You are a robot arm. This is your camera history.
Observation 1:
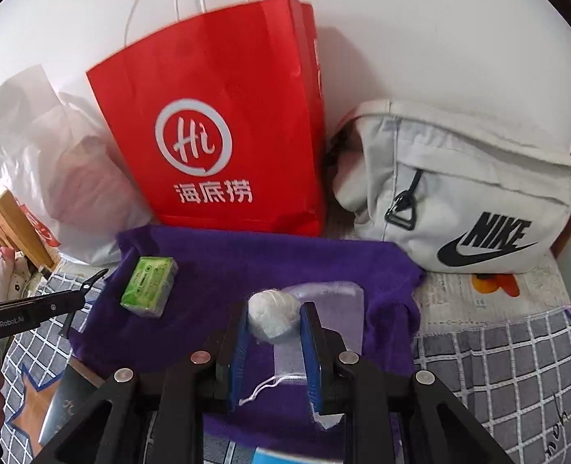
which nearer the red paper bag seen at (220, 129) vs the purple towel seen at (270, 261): The red paper bag
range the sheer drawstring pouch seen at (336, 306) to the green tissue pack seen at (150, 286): 20.8 centimetres
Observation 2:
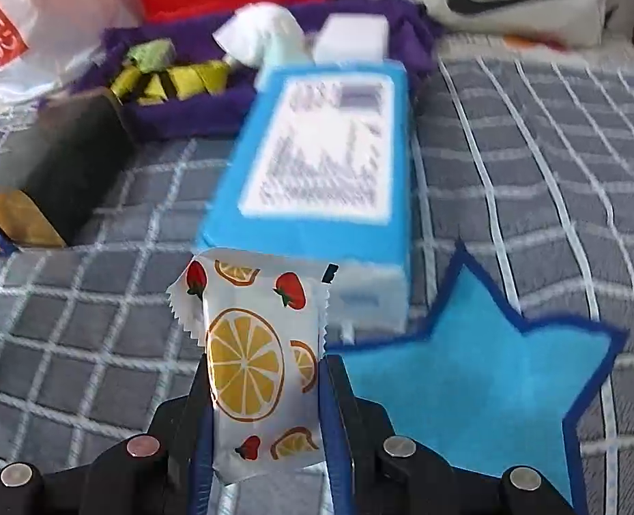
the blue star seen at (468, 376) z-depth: 17.4 centimetres
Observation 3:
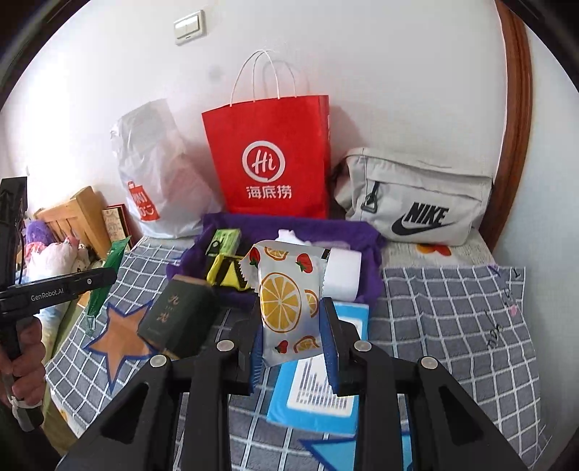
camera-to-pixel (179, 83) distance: 39.9 centimetres
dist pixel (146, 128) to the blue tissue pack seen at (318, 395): 49.2 centimetres
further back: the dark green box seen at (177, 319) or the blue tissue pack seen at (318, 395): The dark green box
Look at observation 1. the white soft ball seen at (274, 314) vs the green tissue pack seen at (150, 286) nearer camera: The white soft ball
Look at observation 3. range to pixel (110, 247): 75.9 centimetres
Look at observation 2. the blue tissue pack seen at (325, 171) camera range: 18.7 centimetres
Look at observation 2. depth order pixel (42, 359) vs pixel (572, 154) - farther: Pixel (572, 154)
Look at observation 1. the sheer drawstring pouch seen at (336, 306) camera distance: 24.0 centimetres
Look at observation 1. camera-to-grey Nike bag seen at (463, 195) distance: 19.7 centimetres
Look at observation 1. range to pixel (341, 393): 6.2 centimetres
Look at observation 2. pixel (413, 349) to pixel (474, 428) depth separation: 2.9 centimetres
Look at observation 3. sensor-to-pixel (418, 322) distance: 28.3 centimetres
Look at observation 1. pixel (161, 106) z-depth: 20.0 centimetres
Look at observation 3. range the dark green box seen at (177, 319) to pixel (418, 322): 34.2 centimetres
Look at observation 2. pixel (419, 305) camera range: 20.3 centimetres
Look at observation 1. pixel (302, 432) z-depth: 16.1 centimetres
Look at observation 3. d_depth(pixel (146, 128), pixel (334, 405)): 13.3 centimetres
